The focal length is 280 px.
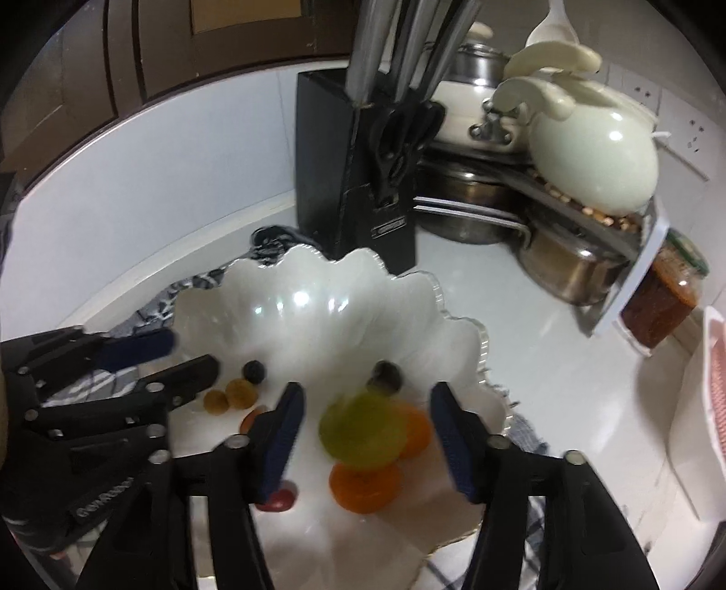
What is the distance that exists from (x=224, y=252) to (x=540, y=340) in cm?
40.6

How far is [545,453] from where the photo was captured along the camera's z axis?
0.569ft

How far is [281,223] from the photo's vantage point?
1.214 ft

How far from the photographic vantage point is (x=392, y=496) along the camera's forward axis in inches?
5.75

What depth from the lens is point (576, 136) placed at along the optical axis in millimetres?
154

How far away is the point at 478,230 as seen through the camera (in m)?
0.349

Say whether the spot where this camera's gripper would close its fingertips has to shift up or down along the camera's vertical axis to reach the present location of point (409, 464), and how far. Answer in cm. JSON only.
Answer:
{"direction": "down", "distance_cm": 6.7}

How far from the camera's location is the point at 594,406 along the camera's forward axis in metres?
0.201

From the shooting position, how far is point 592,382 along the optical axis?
219 millimetres

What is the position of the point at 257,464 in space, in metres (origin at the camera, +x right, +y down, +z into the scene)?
(-0.032, 0.044, 0.067)

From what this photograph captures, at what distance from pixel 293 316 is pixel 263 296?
3.4 cm

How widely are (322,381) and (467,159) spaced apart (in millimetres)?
289

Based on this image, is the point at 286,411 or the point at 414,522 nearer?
the point at 286,411

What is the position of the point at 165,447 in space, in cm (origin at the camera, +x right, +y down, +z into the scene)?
(-6.5, 4.3, 6.5)

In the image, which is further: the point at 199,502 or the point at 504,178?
the point at 504,178

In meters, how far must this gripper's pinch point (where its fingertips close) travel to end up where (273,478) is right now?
0.067

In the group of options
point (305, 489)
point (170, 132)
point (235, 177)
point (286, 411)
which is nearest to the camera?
point (286, 411)

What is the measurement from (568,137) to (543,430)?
0.857ft

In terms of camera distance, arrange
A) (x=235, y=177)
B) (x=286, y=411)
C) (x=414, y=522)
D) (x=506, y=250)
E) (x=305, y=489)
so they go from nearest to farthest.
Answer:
(x=286, y=411) < (x=414, y=522) < (x=305, y=489) < (x=235, y=177) < (x=506, y=250)

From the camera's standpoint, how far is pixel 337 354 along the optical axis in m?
0.247

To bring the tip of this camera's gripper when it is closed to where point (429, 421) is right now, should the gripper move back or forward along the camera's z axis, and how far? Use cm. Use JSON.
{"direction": "forward", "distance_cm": 4.5}

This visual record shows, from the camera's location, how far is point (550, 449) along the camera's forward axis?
182mm

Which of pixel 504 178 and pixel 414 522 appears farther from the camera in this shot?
pixel 504 178

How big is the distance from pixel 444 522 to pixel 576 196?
0.952 ft

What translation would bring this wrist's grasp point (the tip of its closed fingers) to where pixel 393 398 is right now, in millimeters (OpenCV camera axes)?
(19, 32, 86)

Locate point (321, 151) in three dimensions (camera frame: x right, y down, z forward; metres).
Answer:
(-0.042, -0.146, 0.221)

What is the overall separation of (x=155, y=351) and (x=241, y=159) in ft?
0.910
